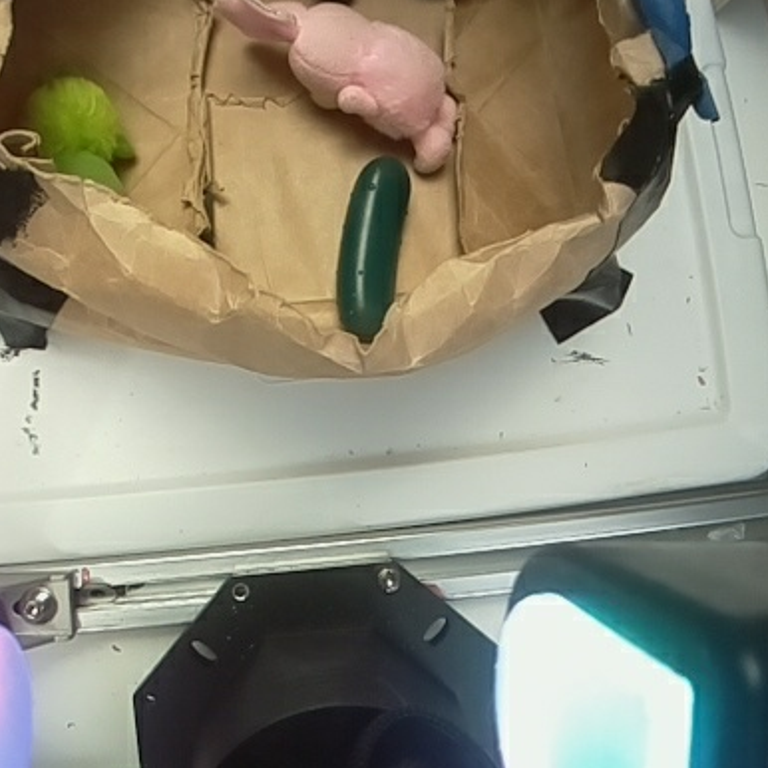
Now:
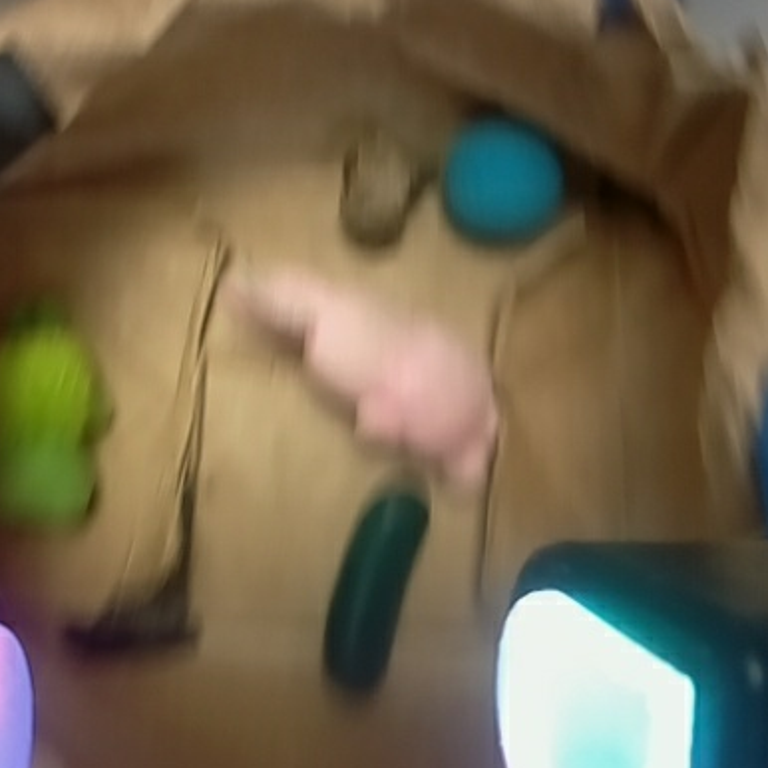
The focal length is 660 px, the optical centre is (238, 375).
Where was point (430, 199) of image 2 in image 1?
out of view
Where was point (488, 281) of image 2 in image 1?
[433, 16]
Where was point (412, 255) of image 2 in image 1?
[368, 2]
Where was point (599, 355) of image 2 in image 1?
[532, 63]
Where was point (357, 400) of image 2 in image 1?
[338, 90]
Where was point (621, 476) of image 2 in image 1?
[565, 156]
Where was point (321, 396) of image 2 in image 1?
[308, 121]
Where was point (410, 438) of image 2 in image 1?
[384, 112]
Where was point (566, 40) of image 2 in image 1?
out of view
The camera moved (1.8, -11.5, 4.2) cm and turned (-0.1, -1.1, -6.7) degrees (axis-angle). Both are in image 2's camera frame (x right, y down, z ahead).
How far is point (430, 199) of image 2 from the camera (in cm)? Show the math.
In image 1: out of view, so can't triangulate
Estimated depth ≈ 24.6 cm
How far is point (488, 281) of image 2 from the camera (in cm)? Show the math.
In image 1: (433, 16)
Lens distortion: too large to triangulate
Estimated depth ≈ 24.2 cm
